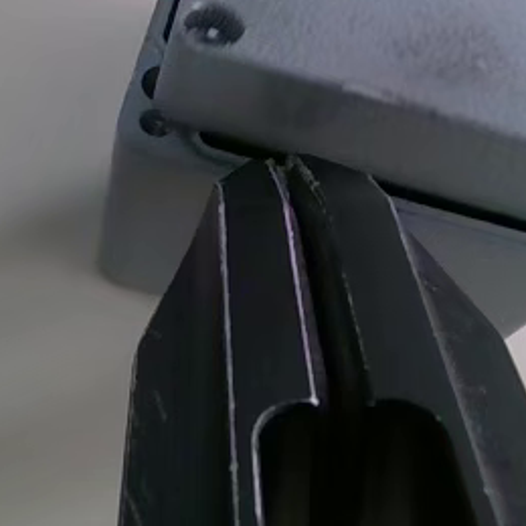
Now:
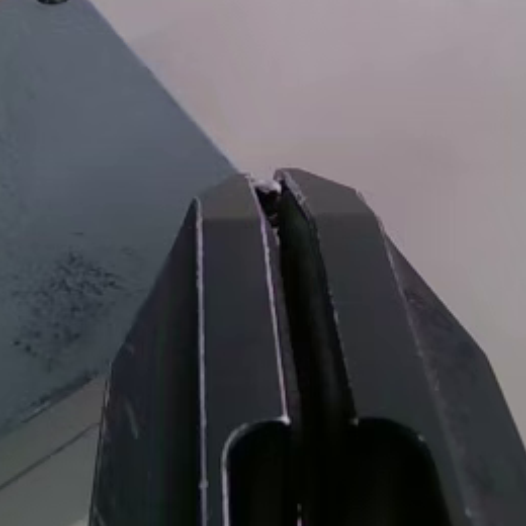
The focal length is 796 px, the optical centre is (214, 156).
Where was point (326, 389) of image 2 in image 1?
on the gripper
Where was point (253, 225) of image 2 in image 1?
on the gripper
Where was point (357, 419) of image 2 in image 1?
on the gripper
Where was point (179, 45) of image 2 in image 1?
out of view
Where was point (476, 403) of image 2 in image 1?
on the gripper
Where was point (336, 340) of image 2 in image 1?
on the gripper
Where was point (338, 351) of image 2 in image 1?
on the gripper
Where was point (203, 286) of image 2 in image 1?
on the gripper
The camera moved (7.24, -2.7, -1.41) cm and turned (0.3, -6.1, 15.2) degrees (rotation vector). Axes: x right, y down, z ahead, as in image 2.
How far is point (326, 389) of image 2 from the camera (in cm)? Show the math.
Match in image 1: it moves with the camera, so can't triangulate
Depth ≈ 6.3 cm
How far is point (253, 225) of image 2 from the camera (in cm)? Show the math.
Match in image 1: it moves with the camera, so can't triangulate
Depth ≈ 8.1 cm
